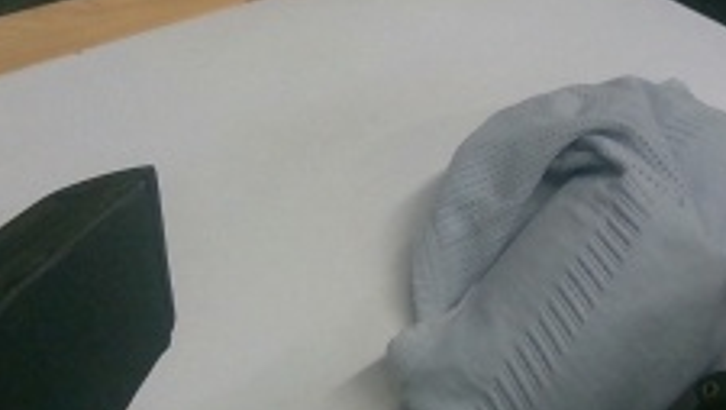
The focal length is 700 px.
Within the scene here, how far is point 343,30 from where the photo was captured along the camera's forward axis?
46.6cm

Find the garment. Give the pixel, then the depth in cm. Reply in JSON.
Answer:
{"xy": [601, 234], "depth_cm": 24.8}

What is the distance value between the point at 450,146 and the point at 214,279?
14.8cm

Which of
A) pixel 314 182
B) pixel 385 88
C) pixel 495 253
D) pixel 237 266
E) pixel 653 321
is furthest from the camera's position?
pixel 385 88

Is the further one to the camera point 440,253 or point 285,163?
point 285,163

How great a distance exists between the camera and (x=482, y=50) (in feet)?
1.522

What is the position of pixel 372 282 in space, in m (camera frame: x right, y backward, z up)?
(0.005, -0.316, -0.034)

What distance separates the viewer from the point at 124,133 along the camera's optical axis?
14.90 inches

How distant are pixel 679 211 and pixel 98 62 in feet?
1.091

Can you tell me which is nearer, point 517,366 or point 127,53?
point 517,366

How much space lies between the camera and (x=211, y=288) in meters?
0.308

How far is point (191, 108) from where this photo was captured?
397 mm

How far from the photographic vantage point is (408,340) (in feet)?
0.857

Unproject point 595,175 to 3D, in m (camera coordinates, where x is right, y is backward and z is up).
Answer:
(0.091, -0.266, 0.011)

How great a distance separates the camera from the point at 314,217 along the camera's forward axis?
0.342 metres

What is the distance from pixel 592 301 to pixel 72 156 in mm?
262

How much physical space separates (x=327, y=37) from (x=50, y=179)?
193 millimetres

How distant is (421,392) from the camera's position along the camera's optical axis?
25.4cm
